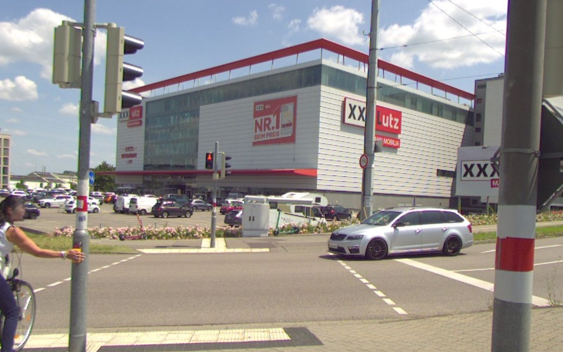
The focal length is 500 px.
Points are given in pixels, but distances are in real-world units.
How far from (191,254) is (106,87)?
1080 centimetres

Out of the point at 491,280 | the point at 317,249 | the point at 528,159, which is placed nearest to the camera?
the point at 491,280

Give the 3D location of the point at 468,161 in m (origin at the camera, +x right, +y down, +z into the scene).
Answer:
(16.42, -1.19, 45.03)

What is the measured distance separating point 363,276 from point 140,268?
5.25 meters

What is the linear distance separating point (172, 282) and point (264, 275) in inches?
76.5

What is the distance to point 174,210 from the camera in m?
52.3

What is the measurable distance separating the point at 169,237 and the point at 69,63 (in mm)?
16649

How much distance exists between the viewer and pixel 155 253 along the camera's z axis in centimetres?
1539

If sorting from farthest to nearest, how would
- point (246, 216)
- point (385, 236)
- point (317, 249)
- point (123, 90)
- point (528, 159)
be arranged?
point (528, 159) > point (246, 216) > point (317, 249) > point (385, 236) > point (123, 90)

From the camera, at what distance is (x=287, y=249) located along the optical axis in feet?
55.0

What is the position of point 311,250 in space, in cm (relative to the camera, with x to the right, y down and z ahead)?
(97, 235, 1627)

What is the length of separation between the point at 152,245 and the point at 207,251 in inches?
91.6

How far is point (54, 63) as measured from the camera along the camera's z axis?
487 cm

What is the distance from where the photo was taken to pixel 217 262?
12.8 m

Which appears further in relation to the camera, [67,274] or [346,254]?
[346,254]

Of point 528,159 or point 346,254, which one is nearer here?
point 346,254

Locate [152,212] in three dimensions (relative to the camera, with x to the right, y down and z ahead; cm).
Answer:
(-1327, 363, 5099)

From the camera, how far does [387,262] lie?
1298 cm

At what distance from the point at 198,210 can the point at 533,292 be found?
201 ft

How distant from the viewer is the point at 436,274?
10773mm

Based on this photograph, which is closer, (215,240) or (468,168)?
(215,240)

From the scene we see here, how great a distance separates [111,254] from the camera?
15.0 m

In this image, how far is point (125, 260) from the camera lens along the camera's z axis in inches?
525
